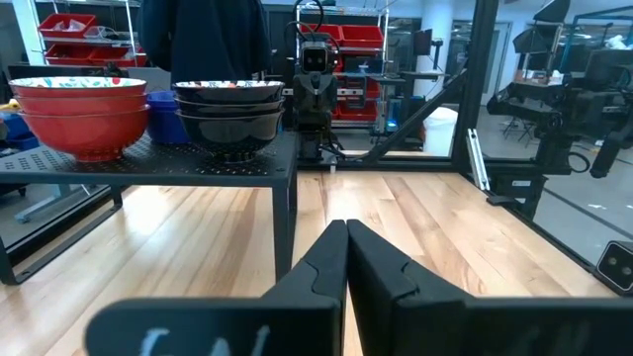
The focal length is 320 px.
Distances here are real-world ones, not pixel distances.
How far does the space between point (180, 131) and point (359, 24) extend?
4135 millimetres

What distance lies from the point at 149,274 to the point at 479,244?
1.460 ft

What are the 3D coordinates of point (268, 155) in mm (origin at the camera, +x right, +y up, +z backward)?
(-60, 31, -381)

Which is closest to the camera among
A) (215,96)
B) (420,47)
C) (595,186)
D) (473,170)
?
(215,96)

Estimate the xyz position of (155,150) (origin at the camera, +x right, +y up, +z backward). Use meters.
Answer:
(-0.201, 0.038, -0.392)

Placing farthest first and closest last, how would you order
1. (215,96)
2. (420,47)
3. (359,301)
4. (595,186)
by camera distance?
(420,47), (595,186), (215,96), (359,301)

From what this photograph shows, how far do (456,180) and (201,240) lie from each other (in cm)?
56.1

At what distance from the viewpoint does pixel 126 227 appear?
0.48m

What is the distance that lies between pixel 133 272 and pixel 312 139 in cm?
46.5

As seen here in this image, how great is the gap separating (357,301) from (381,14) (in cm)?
444.8

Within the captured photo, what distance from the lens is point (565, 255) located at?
44.6cm

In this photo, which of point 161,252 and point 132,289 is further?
point 161,252

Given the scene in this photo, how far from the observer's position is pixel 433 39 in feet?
13.00

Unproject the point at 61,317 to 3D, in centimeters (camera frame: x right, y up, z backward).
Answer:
(-25.5, -13.5, -31.4)

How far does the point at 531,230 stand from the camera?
509 mm

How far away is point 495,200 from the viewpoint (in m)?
0.61

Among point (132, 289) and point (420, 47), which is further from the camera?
point (420, 47)

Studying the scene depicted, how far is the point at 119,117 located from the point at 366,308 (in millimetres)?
340

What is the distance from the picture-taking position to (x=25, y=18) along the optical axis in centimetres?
284.4

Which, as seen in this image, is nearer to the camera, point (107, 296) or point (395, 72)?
point (107, 296)

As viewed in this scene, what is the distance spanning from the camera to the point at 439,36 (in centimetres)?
391.4

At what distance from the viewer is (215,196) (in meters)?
0.60

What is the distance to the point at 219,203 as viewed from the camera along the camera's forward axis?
0.57 meters
